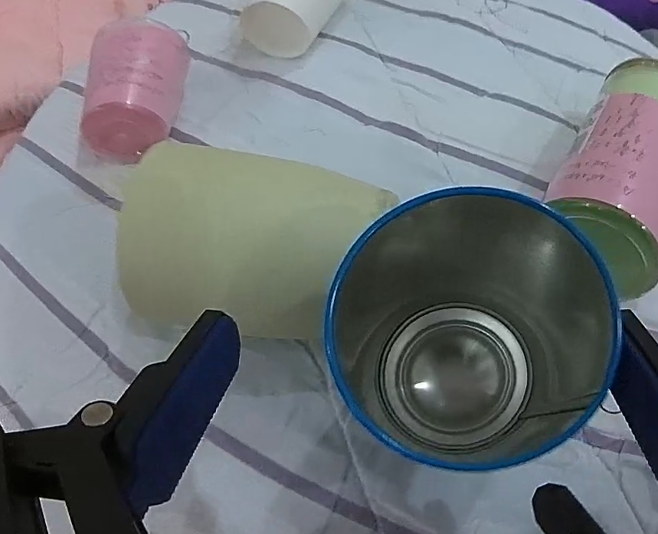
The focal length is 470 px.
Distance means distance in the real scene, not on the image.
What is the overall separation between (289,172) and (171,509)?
14.9 cm

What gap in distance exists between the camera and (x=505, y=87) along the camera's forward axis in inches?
10.97

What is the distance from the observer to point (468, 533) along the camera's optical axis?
0.161 m

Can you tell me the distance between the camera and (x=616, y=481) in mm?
160

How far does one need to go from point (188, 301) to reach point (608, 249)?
0.168 m

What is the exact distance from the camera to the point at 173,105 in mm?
258

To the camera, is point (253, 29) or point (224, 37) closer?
point (253, 29)

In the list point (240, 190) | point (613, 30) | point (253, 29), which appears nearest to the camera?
point (240, 190)

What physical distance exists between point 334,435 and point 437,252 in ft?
0.334

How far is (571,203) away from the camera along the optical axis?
0.171 m

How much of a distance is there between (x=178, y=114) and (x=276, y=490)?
226 millimetres

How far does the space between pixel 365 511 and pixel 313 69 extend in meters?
0.261

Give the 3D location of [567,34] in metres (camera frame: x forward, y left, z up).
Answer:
(0.306, -0.186, 0.182)

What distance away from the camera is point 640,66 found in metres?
0.204

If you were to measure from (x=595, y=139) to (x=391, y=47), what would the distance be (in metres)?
0.174

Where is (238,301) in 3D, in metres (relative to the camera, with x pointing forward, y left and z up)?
(0.166, 0.032, -0.013)

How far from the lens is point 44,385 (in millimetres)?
200

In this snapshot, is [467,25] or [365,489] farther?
[467,25]

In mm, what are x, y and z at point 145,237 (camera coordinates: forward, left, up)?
(160, 66, 8)

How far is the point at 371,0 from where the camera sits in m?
0.335

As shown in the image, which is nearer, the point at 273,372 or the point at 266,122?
the point at 273,372

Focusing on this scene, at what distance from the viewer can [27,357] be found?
207mm

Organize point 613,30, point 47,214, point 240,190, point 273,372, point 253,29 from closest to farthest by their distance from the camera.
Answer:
point 240,190
point 273,372
point 47,214
point 253,29
point 613,30
